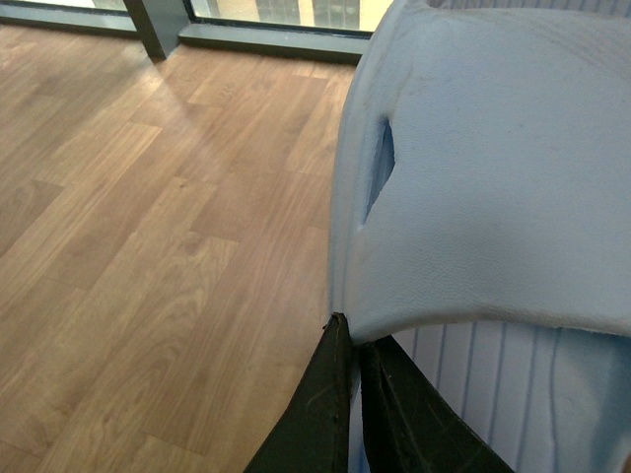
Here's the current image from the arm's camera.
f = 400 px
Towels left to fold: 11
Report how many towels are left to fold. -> 11 towels
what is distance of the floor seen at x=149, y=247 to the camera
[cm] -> The floor seen at x=149, y=247 is at a depth of 78.1cm.
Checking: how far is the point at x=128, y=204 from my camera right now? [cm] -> The estimated depth of the point at x=128, y=204 from the camera is 85.2cm.
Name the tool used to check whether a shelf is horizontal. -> A spirit level
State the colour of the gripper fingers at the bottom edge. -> Black
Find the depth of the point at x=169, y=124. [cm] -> The camera sees the point at x=169, y=124 at a depth of 99.1cm.
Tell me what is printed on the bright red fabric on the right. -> The fabric on the right is pale blue, not bright red.
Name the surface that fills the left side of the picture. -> A wood-look floor
